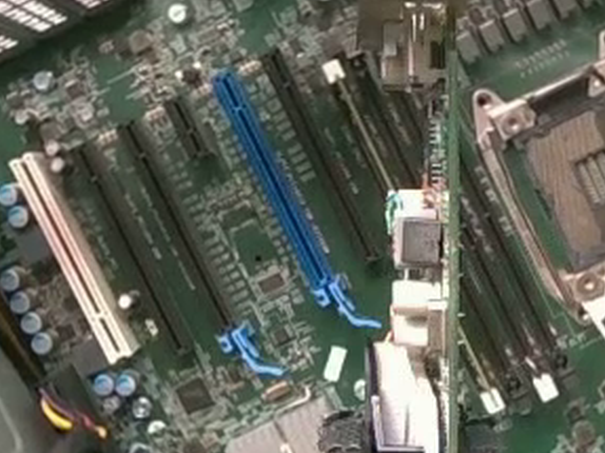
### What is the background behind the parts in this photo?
It is a green circuit board covered in small electronic components.

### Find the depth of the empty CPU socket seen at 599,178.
Approximately 32.0 cm.

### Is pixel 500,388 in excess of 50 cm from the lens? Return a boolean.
false

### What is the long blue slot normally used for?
Plugging in an expansion card, such as a graphics card.

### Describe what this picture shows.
It is a close view of a computer motherboard with black, blue and white slots, and another circuit board seen edge-on in front of it.

